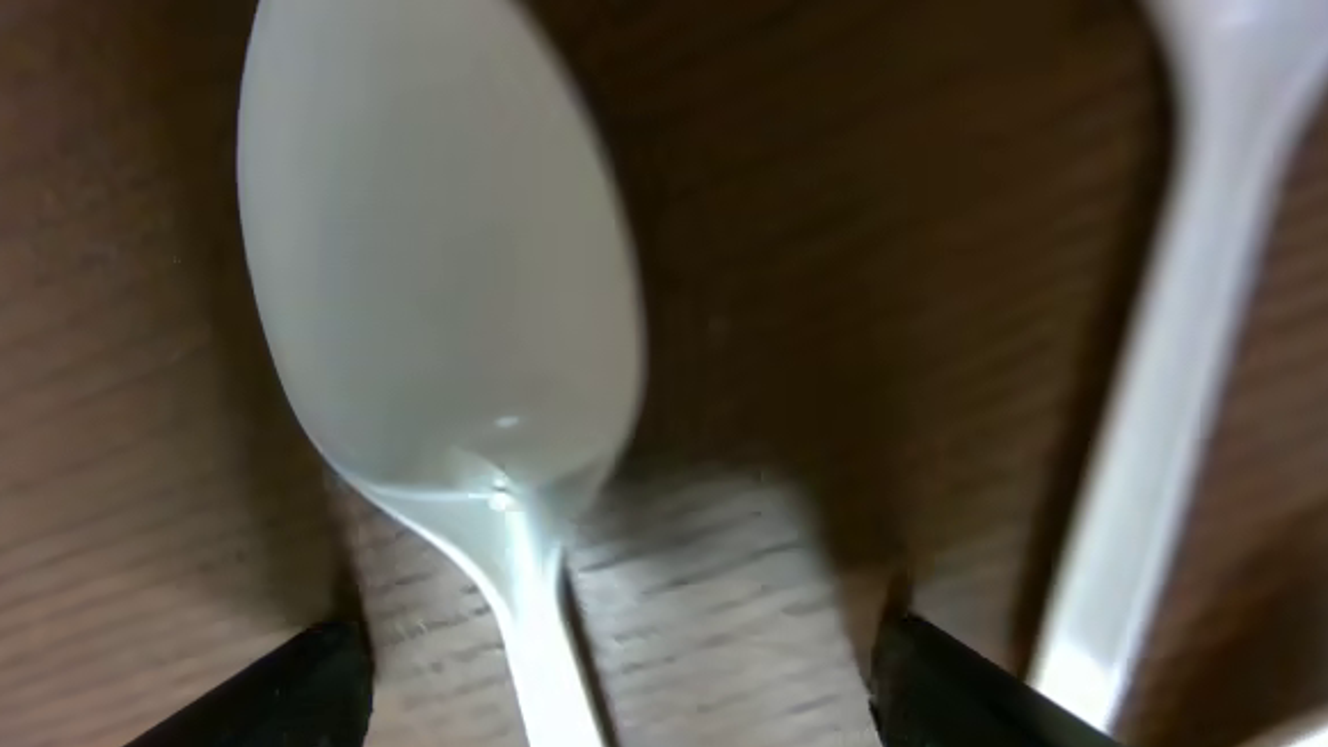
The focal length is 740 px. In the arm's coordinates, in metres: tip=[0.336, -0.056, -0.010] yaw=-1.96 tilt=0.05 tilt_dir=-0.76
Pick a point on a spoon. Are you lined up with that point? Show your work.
Spoon: at (440, 243)
Going straight down, the gripper lands at: (606, 658)
Gap right in the image ≈ -0.017 m
Gap up in the image ≈ 0.055 m
Image right, in the arm's axes = (cos(yaw), sin(yaw)) = (cos(-1.96), sin(-1.96)) = (-0.379, -0.925)
Image up, in the arm's axes = (-sin(yaw), cos(yaw)) = (0.925, -0.379)
Move = gap right · image right + gap up · image up = -0.017 · (-0.379, -0.925) + 0.055 · (0.925, -0.379) = (0.057, -0.005) m
New position = tip + move = (0.336, -0.056) + (0.057, -0.005) = (0.393, -0.061) m
Length of the move = √(0.057² + (-0.005)²) = 0.057 m
Lined up (within 0.02 m)? 0.057 ≥ 0.02, so no
